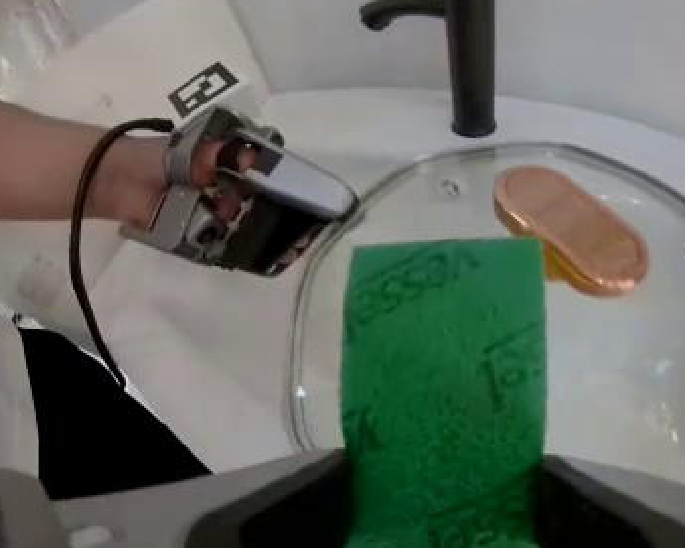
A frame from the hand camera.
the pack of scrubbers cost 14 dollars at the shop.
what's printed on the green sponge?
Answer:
dark lettering
If I'm looking through this camera, how far away is the sponge located at [445, 414]? No need to be exact.
Answer:
9 centimetres.
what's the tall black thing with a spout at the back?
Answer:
a faucet
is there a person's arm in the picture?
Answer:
yes, on the left
How far is the surface at [654, 192] from the handle located at [567, 229]? No need to be exact.
Answer:
17 centimetres.
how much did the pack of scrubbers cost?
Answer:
14 dollars
So how far is the surface at [421, 188] from the sponge located at [445, 414]? No need to be exact.
Answer:
19 centimetres.
distance from camera to the surface at [660, 338]? No need to be exact.
Answer:
11 centimetres.
